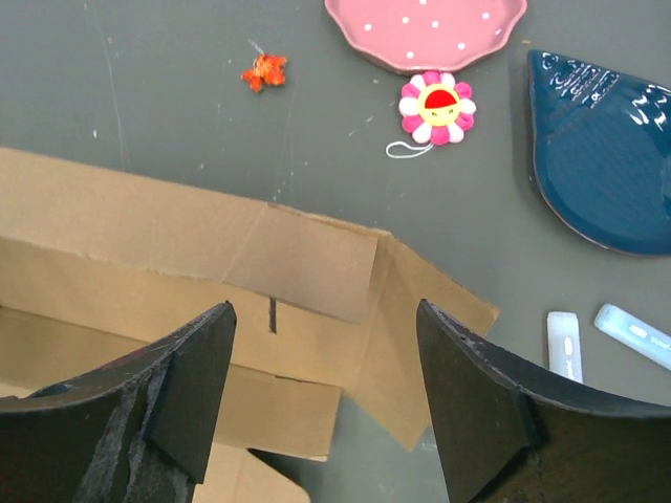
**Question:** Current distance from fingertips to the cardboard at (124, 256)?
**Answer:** 9.0 cm

